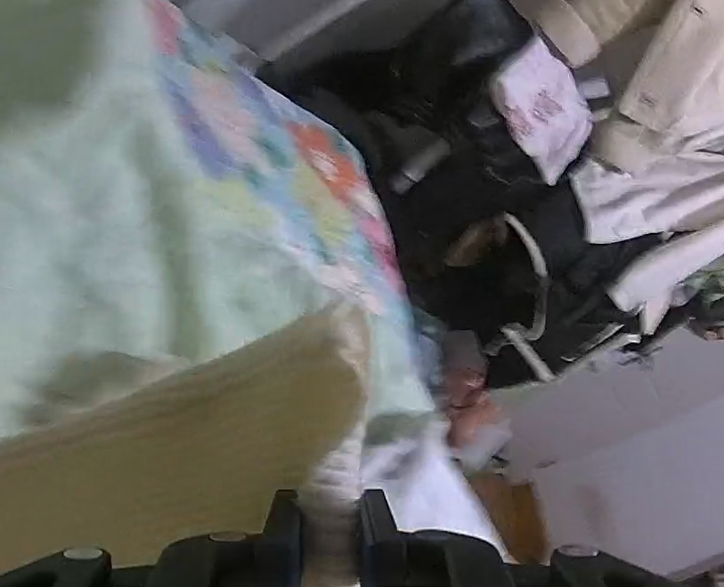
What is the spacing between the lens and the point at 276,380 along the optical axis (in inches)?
5.61

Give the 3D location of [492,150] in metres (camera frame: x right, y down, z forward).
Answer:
(0.251, -0.278, 1.248)

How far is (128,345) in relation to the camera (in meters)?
0.404

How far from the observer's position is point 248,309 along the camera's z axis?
0.600 meters

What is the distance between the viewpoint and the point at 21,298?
1.097 feet

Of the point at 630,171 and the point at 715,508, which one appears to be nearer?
the point at 630,171

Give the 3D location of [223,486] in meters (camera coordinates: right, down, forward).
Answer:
(-0.031, 0.042, 0.140)

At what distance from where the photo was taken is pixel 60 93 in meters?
0.367

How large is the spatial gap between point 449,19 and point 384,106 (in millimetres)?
218

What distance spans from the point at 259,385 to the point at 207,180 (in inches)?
22.09

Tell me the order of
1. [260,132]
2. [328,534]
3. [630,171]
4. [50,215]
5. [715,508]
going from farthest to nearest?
[715,508]
[630,171]
[260,132]
[50,215]
[328,534]

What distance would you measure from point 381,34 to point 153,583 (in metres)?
1.393

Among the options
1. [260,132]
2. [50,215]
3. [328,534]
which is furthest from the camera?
[260,132]

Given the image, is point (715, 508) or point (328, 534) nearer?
point (328, 534)

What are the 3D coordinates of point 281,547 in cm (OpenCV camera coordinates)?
(-1.2, 3.8, 9.5)

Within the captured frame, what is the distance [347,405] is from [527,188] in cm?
126.3

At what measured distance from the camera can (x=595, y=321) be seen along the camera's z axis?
145.6 cm

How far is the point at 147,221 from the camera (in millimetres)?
442

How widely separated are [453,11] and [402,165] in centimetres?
34.1

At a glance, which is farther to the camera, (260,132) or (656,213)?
(656,213)

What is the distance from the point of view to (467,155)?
127.9cm

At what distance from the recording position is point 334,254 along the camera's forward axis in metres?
0.925
